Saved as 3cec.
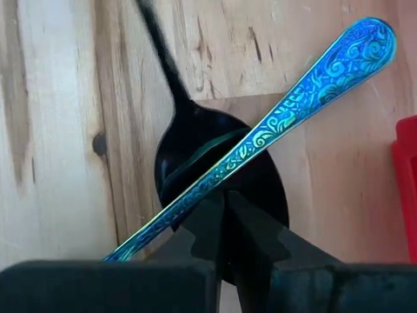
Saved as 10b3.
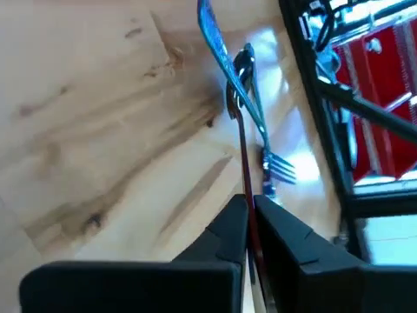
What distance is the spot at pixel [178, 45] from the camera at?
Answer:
Roughly 0.166 m
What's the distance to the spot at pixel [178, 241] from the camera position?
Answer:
Roughly 0.136 m
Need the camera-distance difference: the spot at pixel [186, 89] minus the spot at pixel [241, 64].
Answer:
Roughly -0.051 m
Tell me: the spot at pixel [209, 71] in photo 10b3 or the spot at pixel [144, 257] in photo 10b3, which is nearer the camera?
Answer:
The spot at pixel [144, 257] in photo 10b3
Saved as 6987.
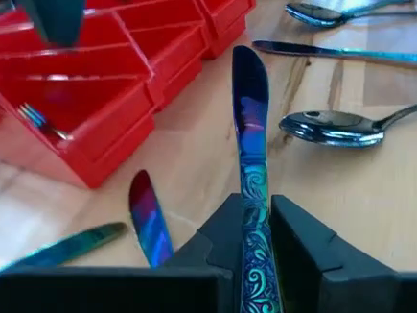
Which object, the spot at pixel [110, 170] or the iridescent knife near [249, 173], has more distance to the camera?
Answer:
The spot at pixel [110, 170]
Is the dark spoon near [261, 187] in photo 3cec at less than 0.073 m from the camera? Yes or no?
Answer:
No
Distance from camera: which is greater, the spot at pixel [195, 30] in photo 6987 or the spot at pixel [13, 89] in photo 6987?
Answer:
The spot at pixel [13, 89] in photo 6987
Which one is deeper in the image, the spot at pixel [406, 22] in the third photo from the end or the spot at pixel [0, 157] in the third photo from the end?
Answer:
The spot at pixel [406, 22] in the third photo from the end
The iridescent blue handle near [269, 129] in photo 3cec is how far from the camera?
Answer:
Roughly 0.104 m
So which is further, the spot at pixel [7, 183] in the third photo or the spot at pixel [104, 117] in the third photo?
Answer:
The spot at pixel [7, 183] in the third photo
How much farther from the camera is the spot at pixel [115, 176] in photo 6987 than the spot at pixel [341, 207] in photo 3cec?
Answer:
0.142 m
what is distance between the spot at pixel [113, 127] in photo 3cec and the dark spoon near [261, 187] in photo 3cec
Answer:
Roughly 0.058 m
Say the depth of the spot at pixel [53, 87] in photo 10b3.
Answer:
Roughly 0.100 m
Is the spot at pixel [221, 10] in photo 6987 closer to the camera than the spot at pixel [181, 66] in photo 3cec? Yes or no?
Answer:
No
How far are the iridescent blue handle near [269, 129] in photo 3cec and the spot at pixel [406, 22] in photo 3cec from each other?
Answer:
Roughly 0.073 m
